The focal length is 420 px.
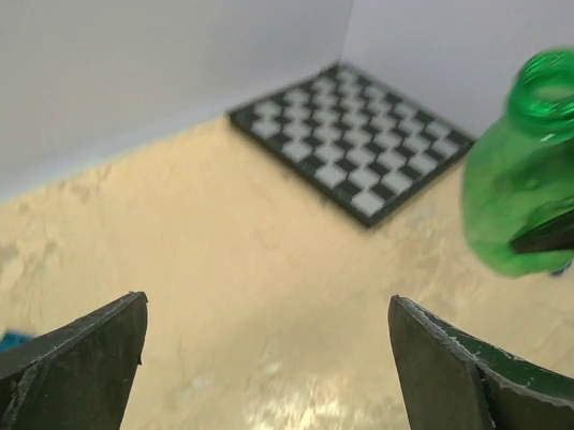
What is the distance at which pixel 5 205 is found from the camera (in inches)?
21.16

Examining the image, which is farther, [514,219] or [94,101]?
[94,101]

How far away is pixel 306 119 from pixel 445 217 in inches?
10.91

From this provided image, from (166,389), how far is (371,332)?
0.229m

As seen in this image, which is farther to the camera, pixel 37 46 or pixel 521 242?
pixel 37 46

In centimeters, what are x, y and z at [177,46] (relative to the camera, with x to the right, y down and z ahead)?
(-16.2, -24.8, 62.8)

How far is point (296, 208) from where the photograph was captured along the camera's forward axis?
593 millimetres

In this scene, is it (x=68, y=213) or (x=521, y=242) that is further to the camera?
(x=68, y=213)

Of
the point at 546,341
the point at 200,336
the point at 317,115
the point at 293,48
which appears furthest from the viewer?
the point at 293,48

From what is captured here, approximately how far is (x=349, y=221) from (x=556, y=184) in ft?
1.336

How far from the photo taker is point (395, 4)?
2.560 ft

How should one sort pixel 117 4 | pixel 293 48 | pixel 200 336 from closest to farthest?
pixel 200 336 → pixel 117 4 → pixel 293 48

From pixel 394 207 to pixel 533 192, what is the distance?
40.5 centimetres

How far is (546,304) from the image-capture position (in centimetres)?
53.0

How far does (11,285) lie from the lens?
46.0 centimetres

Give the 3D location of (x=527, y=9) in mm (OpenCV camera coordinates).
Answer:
(356, -305, 625)

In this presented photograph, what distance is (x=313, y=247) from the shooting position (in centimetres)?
54.9

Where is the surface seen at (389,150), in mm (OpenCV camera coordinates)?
(167, -104, 680)

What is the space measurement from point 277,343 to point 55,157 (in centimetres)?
41.0

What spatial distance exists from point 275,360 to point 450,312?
8.88 inches

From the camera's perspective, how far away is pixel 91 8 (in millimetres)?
516

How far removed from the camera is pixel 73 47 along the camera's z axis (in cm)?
52.6

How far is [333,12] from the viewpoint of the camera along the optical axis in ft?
2.687
